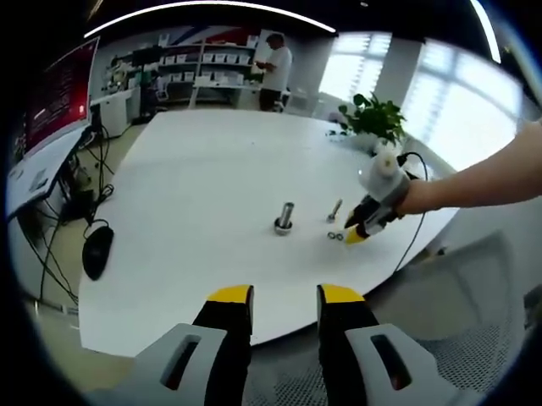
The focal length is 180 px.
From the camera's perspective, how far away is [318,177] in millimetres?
565

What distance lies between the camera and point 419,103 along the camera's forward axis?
5.714 ft

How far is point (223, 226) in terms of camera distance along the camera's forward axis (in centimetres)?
33.6

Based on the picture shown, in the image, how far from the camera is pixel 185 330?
0.055 m

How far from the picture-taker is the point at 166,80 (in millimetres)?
3259

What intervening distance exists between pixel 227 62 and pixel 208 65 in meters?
0.542

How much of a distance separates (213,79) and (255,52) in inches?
56.36

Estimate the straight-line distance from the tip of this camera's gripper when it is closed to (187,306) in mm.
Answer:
184

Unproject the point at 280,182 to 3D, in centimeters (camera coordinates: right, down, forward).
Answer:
(-0.1, -6.5, 49.0)

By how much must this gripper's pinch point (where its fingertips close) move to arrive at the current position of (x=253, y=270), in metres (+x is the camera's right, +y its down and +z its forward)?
(-0.043, 0.056, 0.158)

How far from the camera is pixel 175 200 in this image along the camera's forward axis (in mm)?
353

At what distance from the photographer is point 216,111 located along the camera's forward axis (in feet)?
3.080

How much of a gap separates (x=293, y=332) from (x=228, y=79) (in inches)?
139.47

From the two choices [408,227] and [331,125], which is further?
[331,125]

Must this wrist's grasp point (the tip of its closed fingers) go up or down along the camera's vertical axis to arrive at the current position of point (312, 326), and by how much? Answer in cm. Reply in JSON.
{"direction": "down", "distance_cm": 13.7}

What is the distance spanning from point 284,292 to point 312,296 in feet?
0.157

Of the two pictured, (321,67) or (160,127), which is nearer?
(160,127)

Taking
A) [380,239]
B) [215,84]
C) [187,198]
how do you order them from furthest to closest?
1. [215,84]
2. [380,239]
3. [187,198]

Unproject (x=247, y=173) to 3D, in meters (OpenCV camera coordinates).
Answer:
(-0.093, -0.089, 0.487)

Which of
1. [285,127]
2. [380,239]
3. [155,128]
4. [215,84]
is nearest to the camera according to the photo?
[380,239]

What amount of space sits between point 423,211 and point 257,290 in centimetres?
30.9

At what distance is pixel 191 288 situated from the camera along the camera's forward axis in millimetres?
230

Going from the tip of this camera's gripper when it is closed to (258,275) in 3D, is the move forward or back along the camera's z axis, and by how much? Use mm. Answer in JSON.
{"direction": "forward", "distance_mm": 153}

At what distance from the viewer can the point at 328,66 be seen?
3.268 metres

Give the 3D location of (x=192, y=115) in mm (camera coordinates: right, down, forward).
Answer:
(-492, -503, 821)

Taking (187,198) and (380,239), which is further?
(380,239)

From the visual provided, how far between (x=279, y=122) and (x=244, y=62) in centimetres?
470.6
